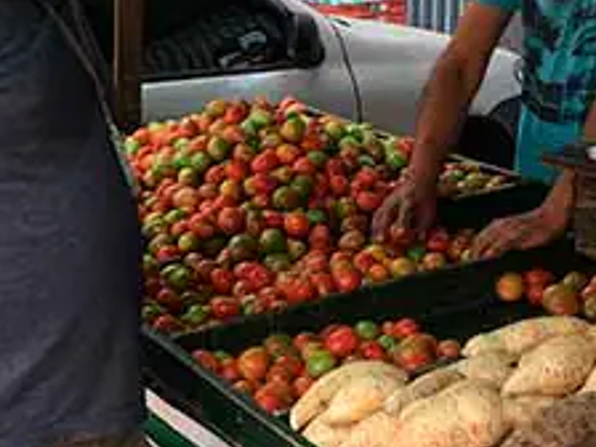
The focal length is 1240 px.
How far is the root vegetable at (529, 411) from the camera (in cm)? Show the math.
Edge pixels: (511, 428), (558, 400)
True span ≈ 8.6 cm
Apparent span = √((558 − 511)² + (428 − 400)²) = 55 px
Distance = focal length × true span ÷ apparent span = 1240 × 8.6 ÷ 55 = 193.9 cm
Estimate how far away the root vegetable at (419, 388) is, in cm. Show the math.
Edge pixels: (385, 409), (457, 369)
True span ≈ 13.8 cm
Apparent span = √((457 − 385)² + (409 − 369)²) = 82 px
Distance = focal length × true span ÷ apparent span = 1240 × 13.8 ÷ 82 = 208.7 cm
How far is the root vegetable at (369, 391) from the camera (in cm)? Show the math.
Edge pixels: (384, 363), (342, 426)
True span ≈ 12.8 cm
Apparent span = √((384 − 342)² + (426 − 363)²) = 76 px
Distance = focal length × true span ÷ apparent span = 1240 × 12.8 ÷ 76 = 208.8 cm
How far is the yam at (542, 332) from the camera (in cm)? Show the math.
Edge pixels: (507, 353), (591, 324)
True span ≈ 15.7 cm
Apparent span = √((591 − 507)² + (353 − 324)²) = 89 px
Distance = focal length × true span ÷ apparent span = 1240 × 15.7 ÷ 89 = 218.7 cm
